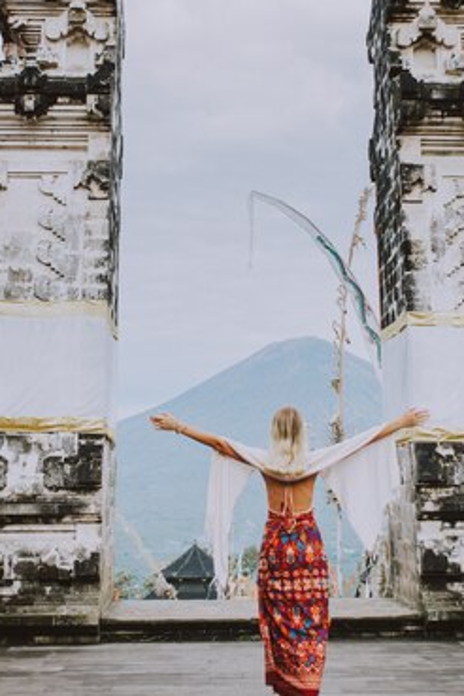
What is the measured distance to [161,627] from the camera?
796 cm

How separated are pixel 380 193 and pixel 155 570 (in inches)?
321

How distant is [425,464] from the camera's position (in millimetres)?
8165

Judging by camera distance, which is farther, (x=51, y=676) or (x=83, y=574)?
(x=83, y=574)

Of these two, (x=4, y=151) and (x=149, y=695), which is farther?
(x=4, y=151)

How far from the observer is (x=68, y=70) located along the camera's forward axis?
9170 mm

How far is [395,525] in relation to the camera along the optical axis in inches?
354

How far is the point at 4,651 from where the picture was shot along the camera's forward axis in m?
7.42

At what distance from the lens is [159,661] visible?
275 inches

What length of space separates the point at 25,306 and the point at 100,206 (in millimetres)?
1197

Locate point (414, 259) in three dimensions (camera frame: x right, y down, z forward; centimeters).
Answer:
(172, -84, 848)

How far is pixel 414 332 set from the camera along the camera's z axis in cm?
836

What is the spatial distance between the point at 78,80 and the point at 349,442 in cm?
501

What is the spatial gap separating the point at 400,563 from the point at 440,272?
279 cm

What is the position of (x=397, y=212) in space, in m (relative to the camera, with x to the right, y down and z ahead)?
(1.61, -1.33, 8.72)

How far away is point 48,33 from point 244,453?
5.77m

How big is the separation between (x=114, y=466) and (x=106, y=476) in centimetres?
70

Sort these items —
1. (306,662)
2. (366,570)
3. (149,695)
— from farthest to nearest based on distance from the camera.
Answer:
(366,570), (149,695), (306,662)

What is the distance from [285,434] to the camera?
5.20 metres

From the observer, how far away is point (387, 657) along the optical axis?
6.98 metres

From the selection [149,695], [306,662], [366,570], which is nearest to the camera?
[306,662]

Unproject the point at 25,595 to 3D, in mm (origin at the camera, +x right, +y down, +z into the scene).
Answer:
(-1769, 2103, 7949)

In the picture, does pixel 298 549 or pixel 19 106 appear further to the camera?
pixel 19 106
